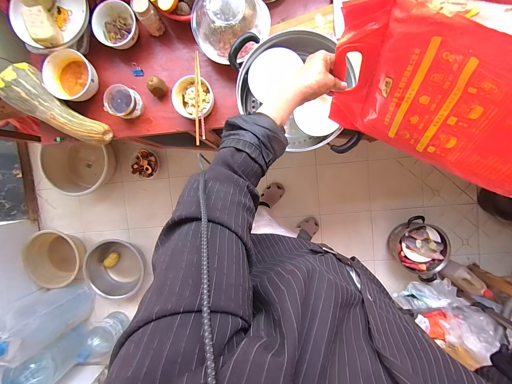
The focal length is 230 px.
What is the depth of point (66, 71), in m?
0.575
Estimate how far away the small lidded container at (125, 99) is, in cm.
61.2
